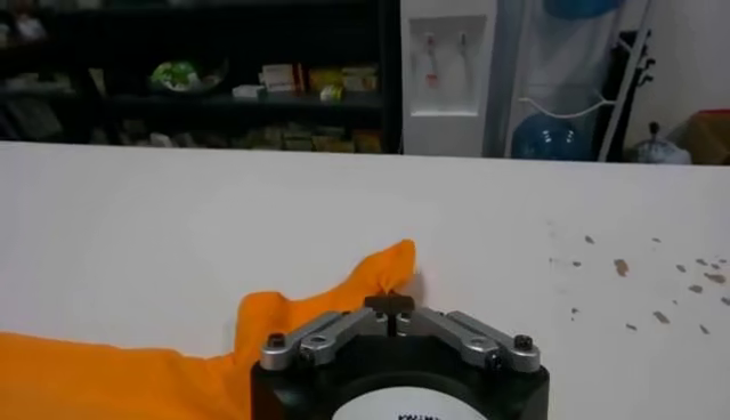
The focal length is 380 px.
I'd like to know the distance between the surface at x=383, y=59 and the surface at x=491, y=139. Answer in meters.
Straight line: 0.546 m.
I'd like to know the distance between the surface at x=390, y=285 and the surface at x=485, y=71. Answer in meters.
Straight line: 1.167 m.
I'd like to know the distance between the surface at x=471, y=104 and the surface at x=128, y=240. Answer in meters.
Straight line: 1.204 m.
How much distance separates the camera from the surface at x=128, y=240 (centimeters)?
33.4 cm from the camera.
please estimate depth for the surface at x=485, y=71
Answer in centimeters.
Estimated at 123.8 cm.
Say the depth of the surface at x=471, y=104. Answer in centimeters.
The surface at x=471, y=104 sits about 131.4 cm away.
